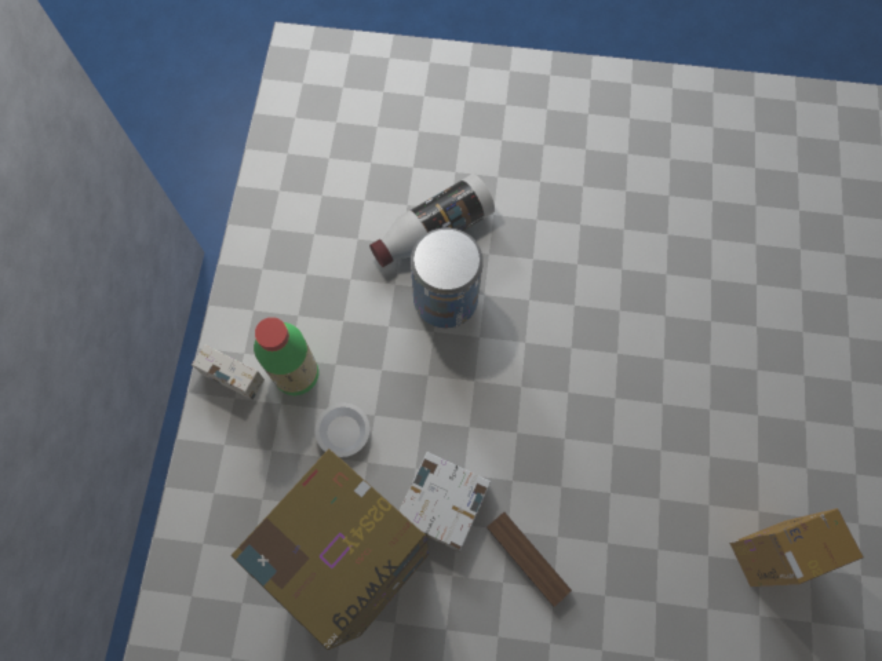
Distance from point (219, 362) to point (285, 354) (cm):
11.7
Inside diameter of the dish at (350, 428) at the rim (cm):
4.9
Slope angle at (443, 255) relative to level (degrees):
0
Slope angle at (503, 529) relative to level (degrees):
1
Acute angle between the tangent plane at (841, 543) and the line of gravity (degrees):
90
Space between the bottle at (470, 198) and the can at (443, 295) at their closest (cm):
1.5
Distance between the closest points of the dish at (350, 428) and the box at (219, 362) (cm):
7.7
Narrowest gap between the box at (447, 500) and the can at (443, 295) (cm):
14.5
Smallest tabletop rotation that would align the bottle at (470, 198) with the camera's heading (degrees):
56
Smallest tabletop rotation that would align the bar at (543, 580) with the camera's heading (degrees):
41
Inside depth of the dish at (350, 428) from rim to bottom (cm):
1.2
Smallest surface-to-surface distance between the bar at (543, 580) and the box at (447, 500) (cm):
1.5
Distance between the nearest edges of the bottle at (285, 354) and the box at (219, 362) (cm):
0.9
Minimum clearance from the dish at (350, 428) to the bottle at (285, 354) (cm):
3.2
